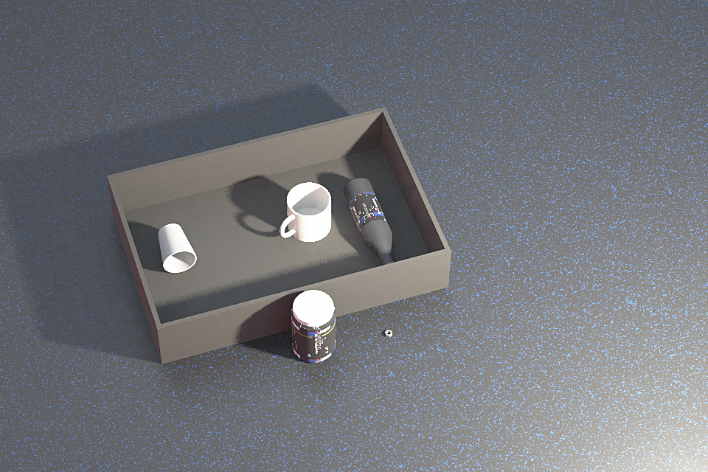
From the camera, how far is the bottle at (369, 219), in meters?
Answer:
About 3.88 metres from the camera.
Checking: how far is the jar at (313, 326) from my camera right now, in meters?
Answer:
Estimated at 3.64 metres.
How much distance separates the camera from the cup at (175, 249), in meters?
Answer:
It's 3.82 metres away.
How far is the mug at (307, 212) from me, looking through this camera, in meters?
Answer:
Somewhere near 3.96 metres.
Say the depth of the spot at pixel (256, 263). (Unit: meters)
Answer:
Close to 3.88 metres.
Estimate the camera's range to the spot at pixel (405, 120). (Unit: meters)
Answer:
I'd say 4.13 metres.
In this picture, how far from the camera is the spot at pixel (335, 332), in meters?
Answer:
The spot at pixel (335, 332) sits about 3.71 metres away.
